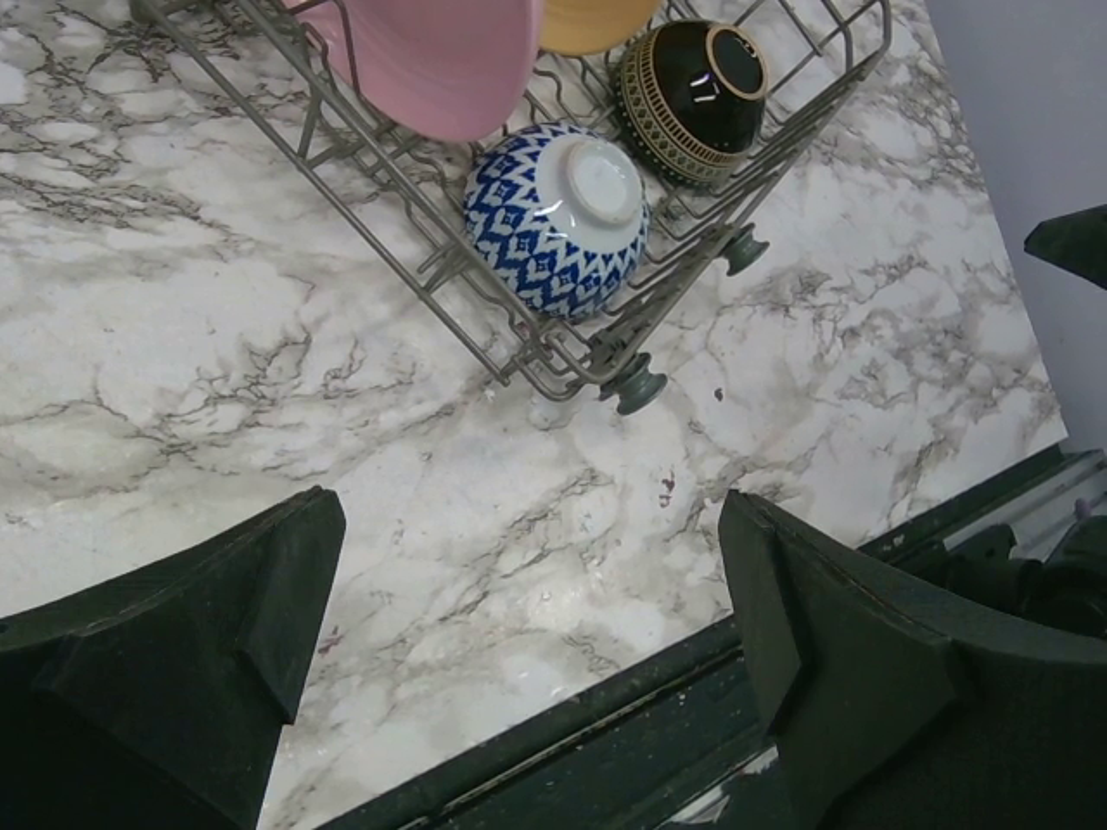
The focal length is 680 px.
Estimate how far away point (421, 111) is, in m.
0.348
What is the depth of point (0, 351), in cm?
28.0
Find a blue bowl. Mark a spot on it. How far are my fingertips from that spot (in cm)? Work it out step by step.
Where the fingertips would meet: pixel (528, 509), depth ≈ 14.9 cm
Blue bowl: pixel (554, 217), depth ≈ 35.6 cm
Ahead = object depth - fingertip depth = 35.6 - 14.9 = 20.7 cm
Right of the fingertips ≈ 0.4 cm
Down from the fingertips ≈ -12.7 cm
Distance = √(ahead² + right² + down²) = √(20.7² + 0.4² + (-12.7)²) = 24.3 cm
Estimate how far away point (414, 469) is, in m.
0.357
